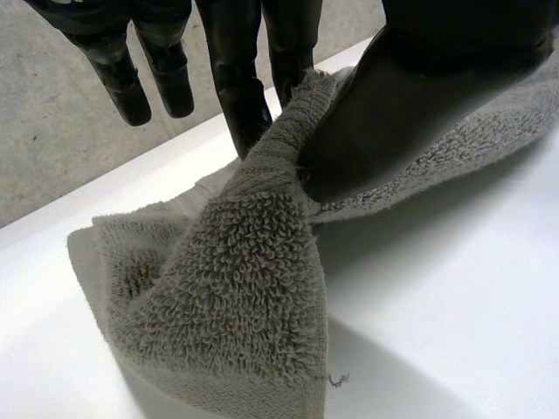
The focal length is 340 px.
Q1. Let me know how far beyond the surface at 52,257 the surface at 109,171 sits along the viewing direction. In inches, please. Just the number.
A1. 7.7

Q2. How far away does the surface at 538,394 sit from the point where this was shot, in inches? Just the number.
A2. 6.9

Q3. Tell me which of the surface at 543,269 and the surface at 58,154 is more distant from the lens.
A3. surface at 58,154

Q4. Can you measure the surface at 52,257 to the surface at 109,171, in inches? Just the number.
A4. 9.3

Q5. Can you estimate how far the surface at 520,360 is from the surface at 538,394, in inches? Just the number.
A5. 0.7

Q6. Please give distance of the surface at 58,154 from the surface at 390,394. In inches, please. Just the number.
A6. 23.9

